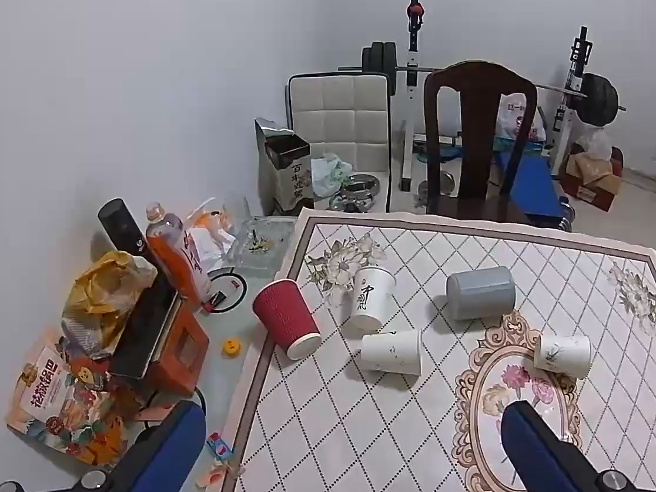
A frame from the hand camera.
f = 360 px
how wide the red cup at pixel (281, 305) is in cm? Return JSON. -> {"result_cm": 7.3}
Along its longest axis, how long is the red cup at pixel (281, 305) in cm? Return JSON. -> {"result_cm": 12.7}
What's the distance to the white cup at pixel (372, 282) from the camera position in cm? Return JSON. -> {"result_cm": 58.5}
